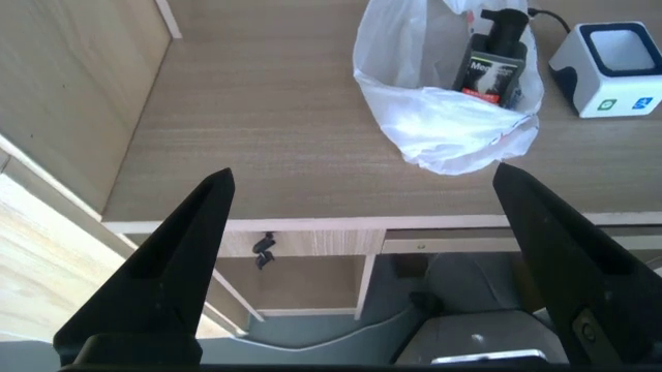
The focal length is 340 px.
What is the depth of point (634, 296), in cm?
7.4
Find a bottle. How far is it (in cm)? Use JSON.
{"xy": [492, 65], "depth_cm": 37.5}
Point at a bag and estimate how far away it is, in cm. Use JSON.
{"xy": [453, 133], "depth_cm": 36.4}
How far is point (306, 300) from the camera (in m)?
0.934
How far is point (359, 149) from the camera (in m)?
0.423
